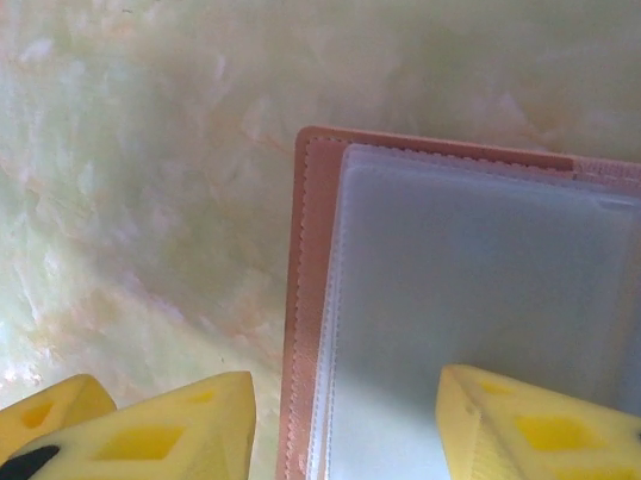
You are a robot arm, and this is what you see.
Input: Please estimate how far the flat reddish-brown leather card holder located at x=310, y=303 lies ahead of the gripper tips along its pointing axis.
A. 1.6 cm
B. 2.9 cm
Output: B
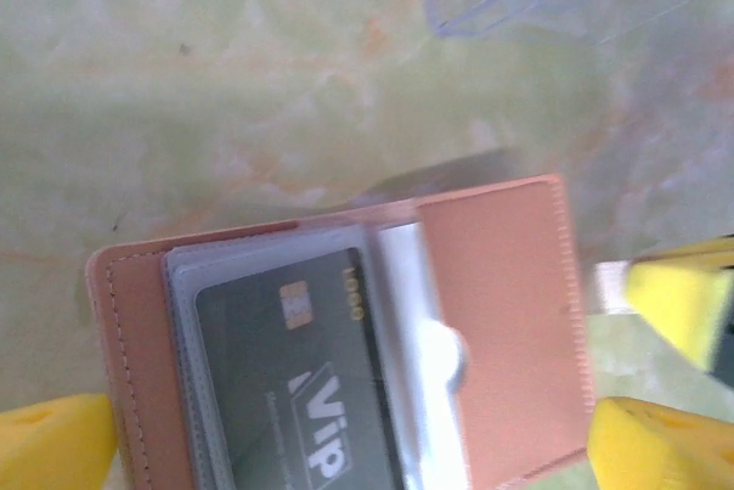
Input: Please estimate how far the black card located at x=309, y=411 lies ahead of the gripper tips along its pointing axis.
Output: 1.2 cm
